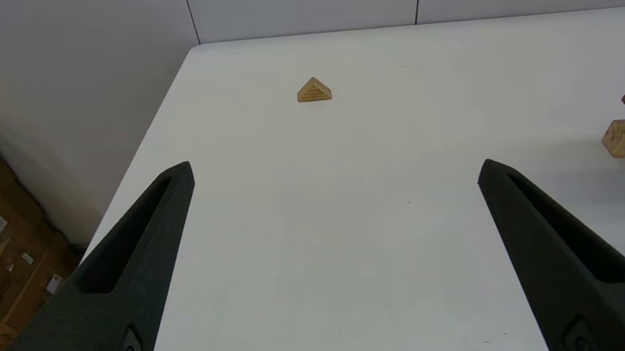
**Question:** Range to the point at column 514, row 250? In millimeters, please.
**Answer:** 103mm

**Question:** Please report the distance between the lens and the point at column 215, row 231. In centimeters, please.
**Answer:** 37.7cm

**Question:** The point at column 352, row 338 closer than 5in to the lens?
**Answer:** no

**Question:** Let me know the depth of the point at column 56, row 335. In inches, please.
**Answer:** 2.4in

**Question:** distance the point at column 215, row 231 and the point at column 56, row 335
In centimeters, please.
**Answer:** 32.1cm

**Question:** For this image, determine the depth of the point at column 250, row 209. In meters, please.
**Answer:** 0.393m

